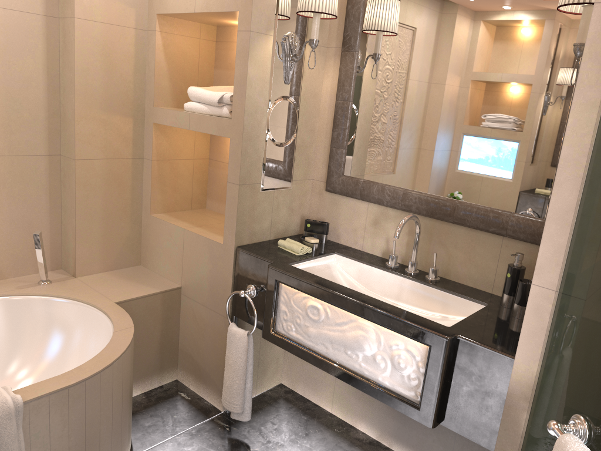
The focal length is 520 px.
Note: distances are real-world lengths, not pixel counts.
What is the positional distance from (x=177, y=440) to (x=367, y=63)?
1884 mm

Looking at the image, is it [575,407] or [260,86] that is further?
[575,407]

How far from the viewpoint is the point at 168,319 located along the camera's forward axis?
2.65 m

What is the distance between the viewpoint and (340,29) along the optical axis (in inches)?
95.6

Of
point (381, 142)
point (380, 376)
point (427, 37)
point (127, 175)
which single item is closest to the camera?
point (380, 376)

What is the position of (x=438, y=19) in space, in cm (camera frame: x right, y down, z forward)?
(55, -83, 209)

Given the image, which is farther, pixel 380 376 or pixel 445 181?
pixel 445 181

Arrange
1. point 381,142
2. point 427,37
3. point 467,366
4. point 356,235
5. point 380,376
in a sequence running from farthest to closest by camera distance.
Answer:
point 356,235 → point 381,142 → point 427,37 → point 380,376 → point 467,366

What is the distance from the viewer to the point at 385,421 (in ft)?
7.95

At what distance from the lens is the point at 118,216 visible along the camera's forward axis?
8.96ft

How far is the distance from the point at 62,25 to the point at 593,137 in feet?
7.50

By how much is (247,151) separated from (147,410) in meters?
1.34

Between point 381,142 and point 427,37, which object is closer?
point 427,37

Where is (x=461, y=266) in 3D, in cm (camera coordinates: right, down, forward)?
(67, 17, 217)

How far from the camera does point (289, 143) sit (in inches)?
96.6

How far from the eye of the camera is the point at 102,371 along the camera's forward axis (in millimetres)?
1853

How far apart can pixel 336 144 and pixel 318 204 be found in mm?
335

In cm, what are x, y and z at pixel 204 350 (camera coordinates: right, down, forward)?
(-48, 63, 260)

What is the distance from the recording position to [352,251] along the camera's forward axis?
247cm

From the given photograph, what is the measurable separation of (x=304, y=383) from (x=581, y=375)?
55.7 inches

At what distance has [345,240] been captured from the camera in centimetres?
255

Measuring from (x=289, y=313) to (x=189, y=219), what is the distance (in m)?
0.92

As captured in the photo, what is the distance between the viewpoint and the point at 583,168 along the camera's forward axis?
1151 millimetres
